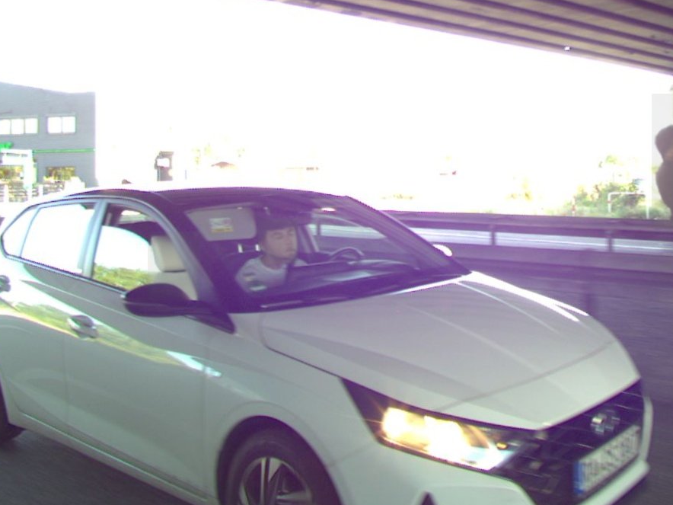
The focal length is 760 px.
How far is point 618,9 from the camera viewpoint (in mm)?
15291

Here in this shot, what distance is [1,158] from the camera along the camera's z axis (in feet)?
182

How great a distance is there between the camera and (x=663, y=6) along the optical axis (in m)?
16.3

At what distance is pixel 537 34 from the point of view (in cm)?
1801

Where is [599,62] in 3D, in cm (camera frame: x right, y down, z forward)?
(788, -549, 2179)

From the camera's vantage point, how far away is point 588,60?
21309mm

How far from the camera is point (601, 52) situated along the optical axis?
65.7 ft

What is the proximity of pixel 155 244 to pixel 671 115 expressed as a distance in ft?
79.6

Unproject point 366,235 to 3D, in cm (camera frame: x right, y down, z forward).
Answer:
(18, -9, 424)

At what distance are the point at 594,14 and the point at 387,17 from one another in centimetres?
455

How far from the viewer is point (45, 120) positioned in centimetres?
5398

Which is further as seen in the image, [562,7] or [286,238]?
[562,7]

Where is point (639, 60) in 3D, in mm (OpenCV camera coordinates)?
(8893, -5433, 21255)

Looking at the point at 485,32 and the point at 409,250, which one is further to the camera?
the point at 485,32

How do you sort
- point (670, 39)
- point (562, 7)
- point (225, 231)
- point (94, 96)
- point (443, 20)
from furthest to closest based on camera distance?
point (94, 96), point (670, 39), point (443, 20), point (562, 7), point (225, 231)

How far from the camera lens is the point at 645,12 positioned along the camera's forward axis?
51.5 feet

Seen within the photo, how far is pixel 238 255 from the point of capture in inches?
181

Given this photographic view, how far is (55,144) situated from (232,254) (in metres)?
53.1

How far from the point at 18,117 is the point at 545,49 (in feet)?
147

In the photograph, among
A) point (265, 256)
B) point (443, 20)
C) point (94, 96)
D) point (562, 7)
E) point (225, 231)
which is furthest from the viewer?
point (94, 96)

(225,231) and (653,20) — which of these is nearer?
(225,231)

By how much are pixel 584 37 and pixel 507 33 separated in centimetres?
297

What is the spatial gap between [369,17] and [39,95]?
43814 mm
